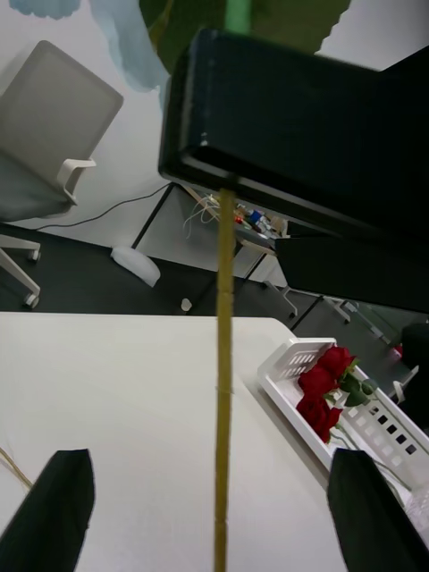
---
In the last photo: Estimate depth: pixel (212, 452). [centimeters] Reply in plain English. Roughly 49.3 cm from the viewpoint.
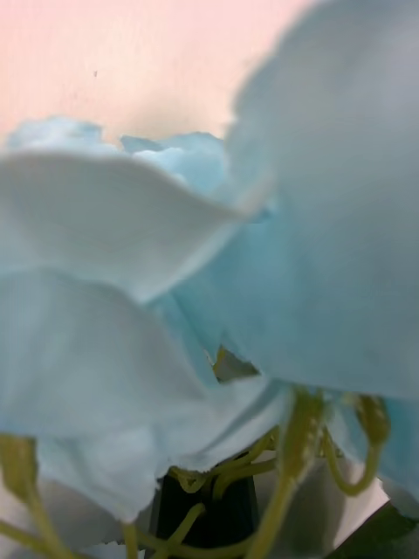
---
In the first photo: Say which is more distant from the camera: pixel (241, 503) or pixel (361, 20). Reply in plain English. Pixel (361, 20) is the farther one.
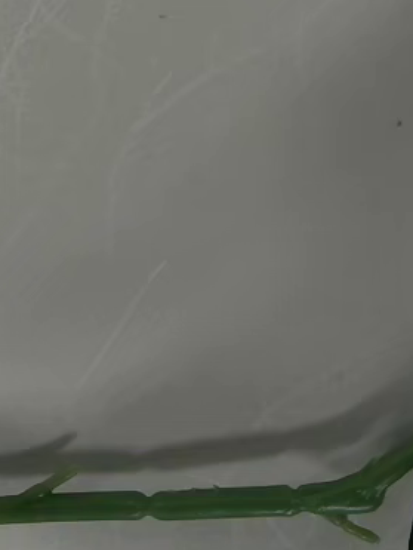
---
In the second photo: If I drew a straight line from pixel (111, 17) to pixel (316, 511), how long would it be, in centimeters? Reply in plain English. Somewhere around 18.7 cm.
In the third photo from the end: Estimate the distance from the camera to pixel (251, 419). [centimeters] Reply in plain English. Depth: 61.0 cm.
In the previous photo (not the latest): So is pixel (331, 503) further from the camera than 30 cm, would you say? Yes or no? no
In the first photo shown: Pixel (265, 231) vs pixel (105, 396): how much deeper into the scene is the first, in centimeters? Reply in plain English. Estimated 210.0 cm.
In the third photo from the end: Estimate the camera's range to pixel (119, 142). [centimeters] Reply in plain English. Approximately 195.1 cm.
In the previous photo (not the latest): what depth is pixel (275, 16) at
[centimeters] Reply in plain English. Its depth is about 10.4 cm.
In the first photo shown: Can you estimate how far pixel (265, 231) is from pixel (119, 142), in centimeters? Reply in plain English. Approximately 116.9 cm.
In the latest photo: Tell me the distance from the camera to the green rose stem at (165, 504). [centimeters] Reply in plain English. Around 12.7 cm.
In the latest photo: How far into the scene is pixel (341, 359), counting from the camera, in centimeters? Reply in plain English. Pixel (341, 359) sits about 10.9 cm away.
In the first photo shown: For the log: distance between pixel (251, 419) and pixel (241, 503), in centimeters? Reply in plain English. ~17.0 cm
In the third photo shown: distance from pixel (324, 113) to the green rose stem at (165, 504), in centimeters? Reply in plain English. Roughly 8.7 cm.
